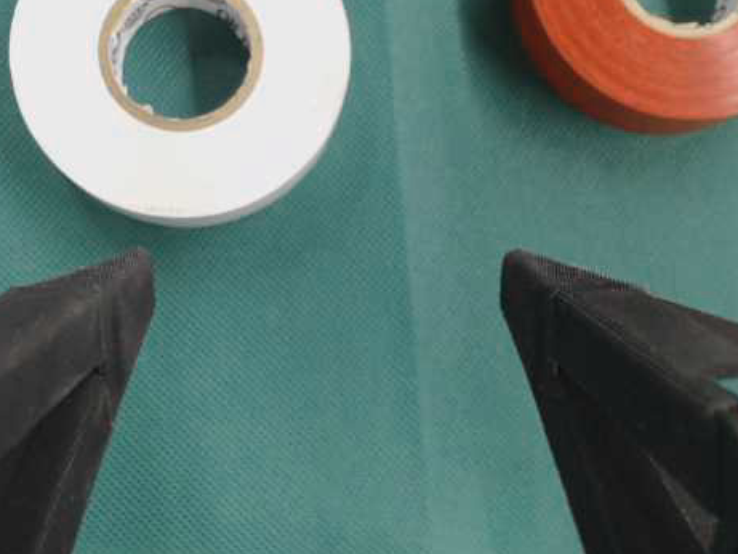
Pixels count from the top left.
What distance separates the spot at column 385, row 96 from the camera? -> 24.6 centimeters.
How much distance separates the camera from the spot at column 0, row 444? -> 10.7 centimeters.
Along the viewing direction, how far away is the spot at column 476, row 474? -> 24.2 centimeters.
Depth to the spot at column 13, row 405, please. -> 11.0 centimeters.
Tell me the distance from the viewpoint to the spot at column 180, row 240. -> 23.8 centimeters.
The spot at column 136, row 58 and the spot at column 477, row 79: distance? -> 8.3 centimeters.
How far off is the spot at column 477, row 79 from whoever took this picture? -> 24.9 centimeters.
